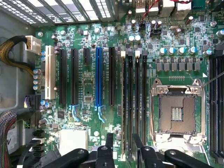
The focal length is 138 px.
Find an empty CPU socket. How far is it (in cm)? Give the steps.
Location: (176, 111)
Edges: (177, 94), (177, 134)
Size in the image = 134 - 94 = 40 px
Real size: about 5.8 cm
Depth = focal length * real size / size in the image = 138 * 5.8 / 40 = 20.0 cm
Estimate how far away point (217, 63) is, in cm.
19.1
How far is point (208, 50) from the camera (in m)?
0.189
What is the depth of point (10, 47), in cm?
17.2
